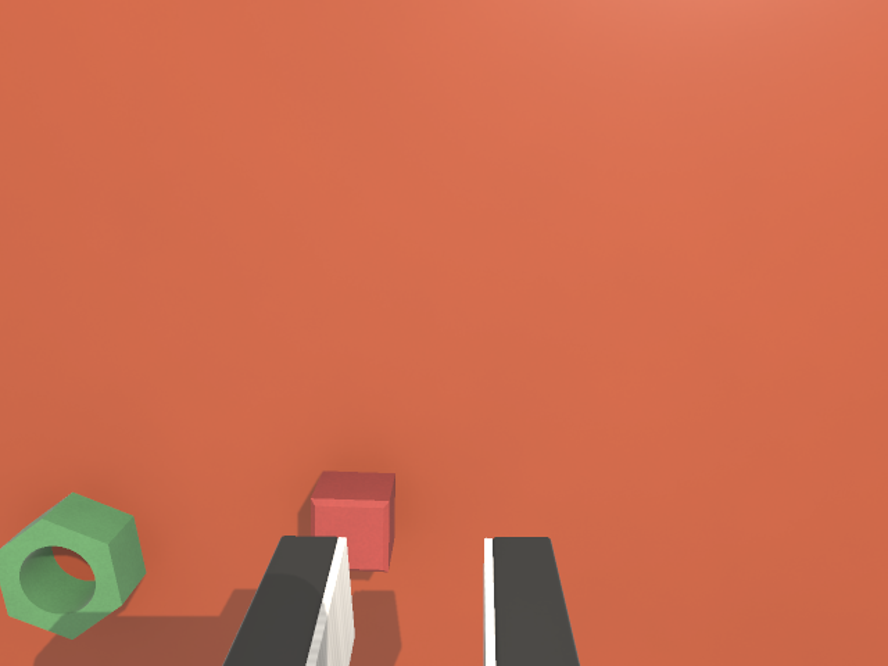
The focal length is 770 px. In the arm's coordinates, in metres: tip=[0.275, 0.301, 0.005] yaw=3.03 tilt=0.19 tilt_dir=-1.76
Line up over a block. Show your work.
Block: at (357, 515)
Where the gripper would land: (435, 422)
Error right in the picture ~ -0.020 m
Error up in the picture ~ -0.018 m
Picture right, in the arm's axes = (cos(yaw), sin(yaw)) = (cos(3.03), sin(3.03)) = (-0.994, 0.111)
Picture up, in the arm's axes = (-sin(yaw), cos(yaw)) = (-0.111, -0.994)
Move = error right * picture right + error up * picture up = -0.020 * (-0.994, 0.111) + (-0.018) * (-0.111, -0.994) = (0.022, 0.016) m
Goal = tip + move = (0.275, 0.301) + (0.022, 0.016) = (0.297, 0.317) m
Length of the move = sqrt(0.022**2 + 0.016**2) = 0.027 m
Already lined up (within 0.02 m)? 0.027 >= 0.02, so no
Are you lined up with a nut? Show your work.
Nut: at (56, 588)
Where the gripper would land: (435, 422)
Error right in the picture ~ -0.109 m
Error up in the picture ~ -0.047 m
Picture right, in the arm's axes = (cos(yaw), sin(yaw)) = (cos(3.03), sin(3.03)) = (-0.994, 0.111)
Picture up, in the arm's axes = (-sin(yaw), cos(yaw)) = (-0.111, -0.994)
Move = error right * picture right + error up * picture up = -0.109 * (-0.994, 0.111) + (-0.047) * (-0.111, -0.994) = (0.114, 0.035) m
Goal = tip + move = (0.275, 0.301) + (0.114, 0.035) = (0.389, 0.336) m
Length of the move = sqrt(0.114**2 + 0.035**2) = 0.119 m
Lined up (within 0.02 m)? 0.119 >= 0.02, so no
